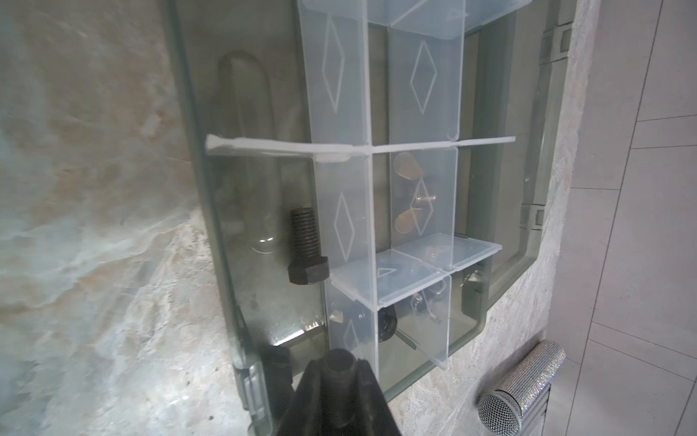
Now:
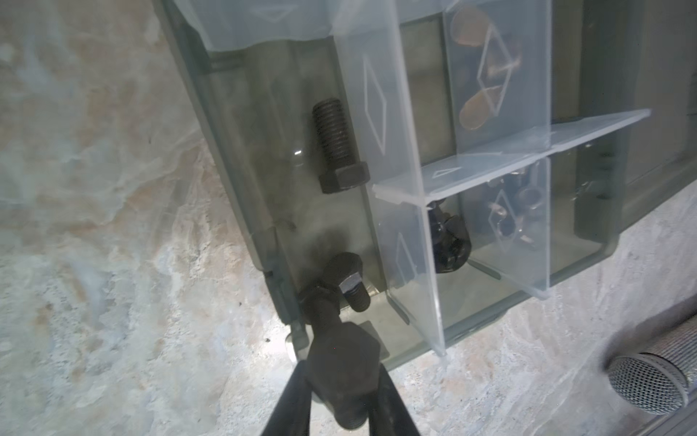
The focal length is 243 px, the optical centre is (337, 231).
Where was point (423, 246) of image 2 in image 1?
[372, 340]
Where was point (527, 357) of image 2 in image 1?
[428, 403]
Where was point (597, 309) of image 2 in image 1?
[472, 358]
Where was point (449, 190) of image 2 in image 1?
[393, 300]
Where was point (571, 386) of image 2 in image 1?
[455, 422]
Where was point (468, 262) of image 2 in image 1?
[395, 333]
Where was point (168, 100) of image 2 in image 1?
[152, 187]
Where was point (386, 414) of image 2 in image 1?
on the gripper
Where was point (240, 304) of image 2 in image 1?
[188, 383]
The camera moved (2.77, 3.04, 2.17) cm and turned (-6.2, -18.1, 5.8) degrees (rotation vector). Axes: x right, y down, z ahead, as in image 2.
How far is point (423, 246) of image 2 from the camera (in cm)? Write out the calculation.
Match in image 1: (372, 340)
Lens distortion: small, but non-square pixels can throw off triangulation
Estimated depth ≈ 10.0 cm
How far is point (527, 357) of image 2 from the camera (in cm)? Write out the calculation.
Match in image 1: (428, 403)
Lens distortion: small, but non-square pixels can throw off triangulation
Estimated depth ≈ 22.9 cm
